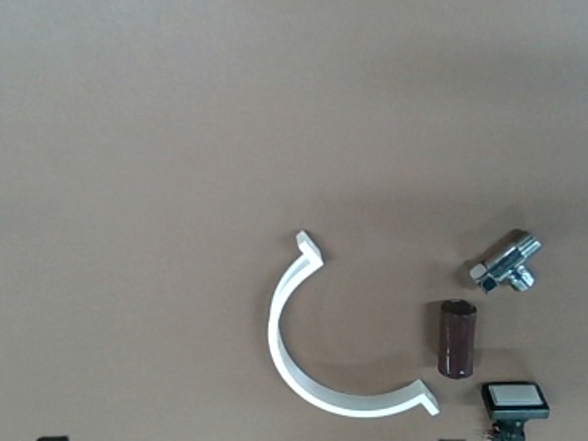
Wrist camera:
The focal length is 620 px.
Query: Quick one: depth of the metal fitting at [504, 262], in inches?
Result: 19.4 in
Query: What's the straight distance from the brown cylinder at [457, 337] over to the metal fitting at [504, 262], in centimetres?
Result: 7.3 cm
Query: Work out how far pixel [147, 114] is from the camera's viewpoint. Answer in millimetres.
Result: 484 mm
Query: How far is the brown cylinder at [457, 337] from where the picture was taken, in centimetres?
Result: 50.9 cm
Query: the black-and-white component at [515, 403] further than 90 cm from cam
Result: no
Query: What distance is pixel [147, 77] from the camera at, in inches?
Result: 18.7 in
